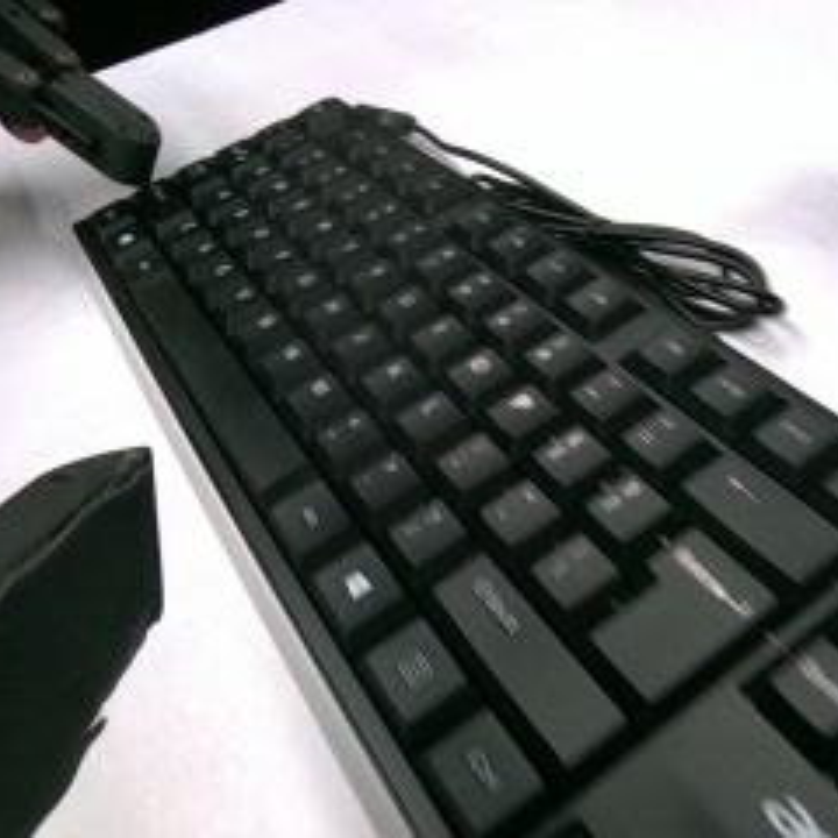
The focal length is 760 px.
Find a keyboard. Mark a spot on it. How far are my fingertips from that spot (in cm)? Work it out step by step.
Where the fingertips would meet: pixel (488, 463), depth: about 11.2 cm
Keyboard: pixel (549, 504), depth: about 17.1 cm
Ahead = object depth - fingertip depth = 17.1 - 11.2 = 5.9 cm
Right of the fingertips: about 1.8 cm
Down from the fingertips: about 1.3 cm
Total distance = sqrt(ahead^2 + right^2 + down^2) = sqrt(5.9^2 + 1.8^2 + 1.3^2) = 6.3 cm
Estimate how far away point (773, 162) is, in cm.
28.3
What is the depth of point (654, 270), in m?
0.234
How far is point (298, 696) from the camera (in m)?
0.173
